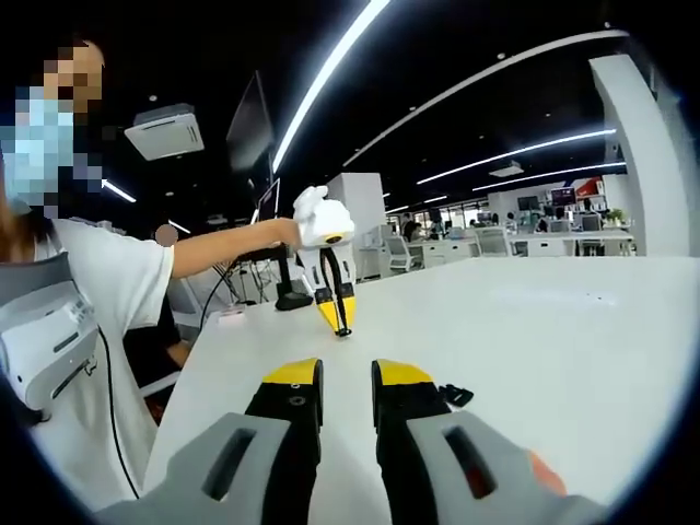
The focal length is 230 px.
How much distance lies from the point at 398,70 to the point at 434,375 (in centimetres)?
291.3

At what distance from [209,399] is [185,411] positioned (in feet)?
0.11

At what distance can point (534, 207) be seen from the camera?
4.02 meters

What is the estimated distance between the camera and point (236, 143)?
38.31 inches

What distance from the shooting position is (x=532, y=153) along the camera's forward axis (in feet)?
11.09

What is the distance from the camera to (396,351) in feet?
0.91

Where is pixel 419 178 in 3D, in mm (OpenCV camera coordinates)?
(1730, -2065, 5300)

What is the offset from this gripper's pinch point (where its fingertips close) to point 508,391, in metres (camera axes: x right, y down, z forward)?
(0.128, 0.058, 0.016)

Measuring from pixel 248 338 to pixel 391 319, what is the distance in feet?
0.86

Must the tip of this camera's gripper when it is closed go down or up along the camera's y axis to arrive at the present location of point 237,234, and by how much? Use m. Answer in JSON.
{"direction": "up", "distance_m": 0.104}

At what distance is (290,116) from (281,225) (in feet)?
10.32

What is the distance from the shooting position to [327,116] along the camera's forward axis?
2942 mm

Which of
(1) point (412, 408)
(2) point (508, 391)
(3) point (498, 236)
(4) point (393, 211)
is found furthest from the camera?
(4) point (393, 211)

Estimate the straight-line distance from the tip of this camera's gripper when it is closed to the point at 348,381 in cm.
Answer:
11.9

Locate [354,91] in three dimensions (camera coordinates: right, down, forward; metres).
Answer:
(0.067, -2.170, 2.354)

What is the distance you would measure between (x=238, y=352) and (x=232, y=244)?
0.19 metres

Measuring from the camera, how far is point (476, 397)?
6.00 inches

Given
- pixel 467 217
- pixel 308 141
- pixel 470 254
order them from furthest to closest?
pixel 467 217 → pixel 308 141 → pixel 470 254

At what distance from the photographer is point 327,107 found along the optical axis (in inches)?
106.76

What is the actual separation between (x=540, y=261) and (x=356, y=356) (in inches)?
33.21

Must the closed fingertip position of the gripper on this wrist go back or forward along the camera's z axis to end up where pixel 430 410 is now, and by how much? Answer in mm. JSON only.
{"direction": "back", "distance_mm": 63}

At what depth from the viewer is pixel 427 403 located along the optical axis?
7.0cm

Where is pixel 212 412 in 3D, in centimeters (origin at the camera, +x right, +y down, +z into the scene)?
(-13.4, 14.8, 16.0)

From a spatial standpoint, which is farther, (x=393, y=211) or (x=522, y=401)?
(x=393, y=211)

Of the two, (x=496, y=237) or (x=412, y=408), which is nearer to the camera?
(x=412, y=408)

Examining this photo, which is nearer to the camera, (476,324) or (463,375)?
(463,375)

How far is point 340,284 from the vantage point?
351 mm
